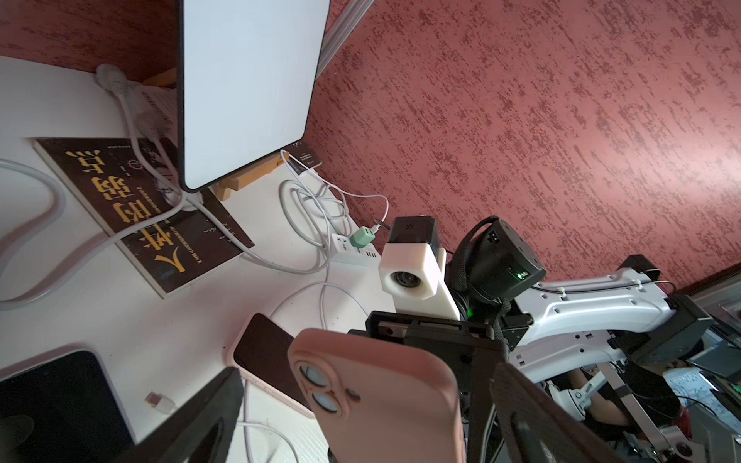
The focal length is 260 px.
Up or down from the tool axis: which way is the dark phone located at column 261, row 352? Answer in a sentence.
In the tool frame, the vertical direction toward the dark phone located at column 261, row 352 is down.
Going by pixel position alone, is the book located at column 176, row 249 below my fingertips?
No.
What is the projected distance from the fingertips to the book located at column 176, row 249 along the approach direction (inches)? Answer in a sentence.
Looking down the gripper's axis, the fingertips are behind the book located at column 176, row 249 by 8.5 inches.
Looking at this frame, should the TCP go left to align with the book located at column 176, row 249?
Yes
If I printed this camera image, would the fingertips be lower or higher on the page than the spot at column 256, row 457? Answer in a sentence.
In the camera image, the fingertips appear higher than the spot at column 256, row 457.
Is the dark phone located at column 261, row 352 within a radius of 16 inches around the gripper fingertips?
Yes
